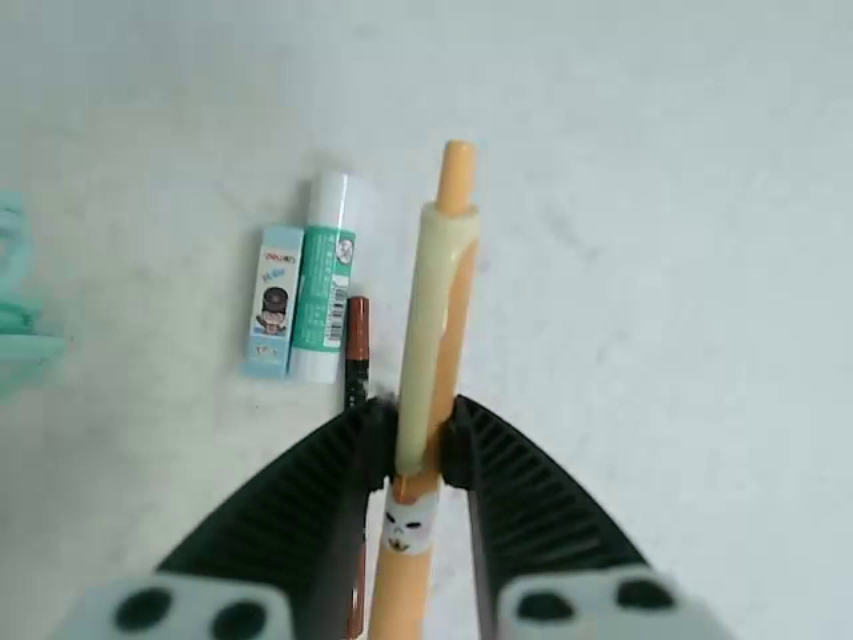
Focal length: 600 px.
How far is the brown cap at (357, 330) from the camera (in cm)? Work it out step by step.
Actual span ≈ 2.6 cm
Edge pixels: (357, 296), (357, 359)
Span in pixels = 359 - 296 = 63 px
Distance = focal length · actual span / span in pixels = 600 · 2.6 / 63 = 24.8 cm
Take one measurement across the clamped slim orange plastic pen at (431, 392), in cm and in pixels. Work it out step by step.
Actual span ≈ 1.2 cm
Edge pixels: (400, 388), (453, 395)
Span in pixels = √((453 - 400)² + (395 - 388)²) = 53 px
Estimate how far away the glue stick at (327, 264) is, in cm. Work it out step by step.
Actual span ≈ 8.2 cm
Edge pixels: (311, 382), (341, 174)
Span in pixels = √((341 - 311)² + (382 - 174)²) = 210 px
Distance = focal length · actual span / span in pixels = 600 · 8.2 / 210 = 23.4 cm
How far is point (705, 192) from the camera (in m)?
0.277
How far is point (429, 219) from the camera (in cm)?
11.7
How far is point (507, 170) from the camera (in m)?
0.262
